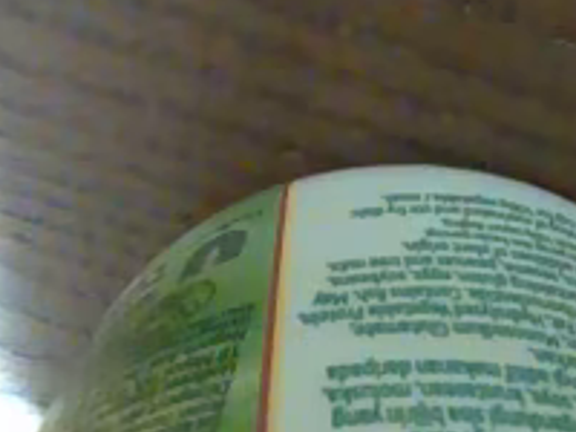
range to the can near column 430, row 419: 0.059 metres
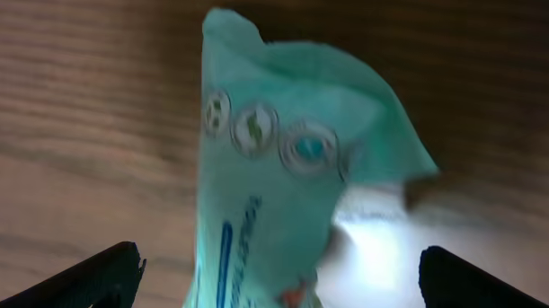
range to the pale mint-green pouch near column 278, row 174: 0.072 metres
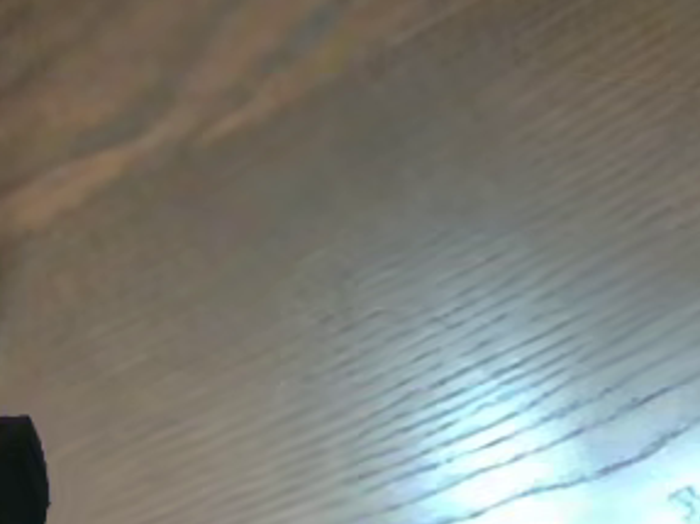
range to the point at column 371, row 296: 0.285 metres
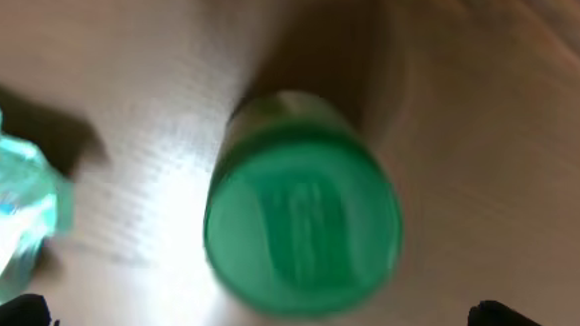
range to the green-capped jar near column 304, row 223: 0.143 metres
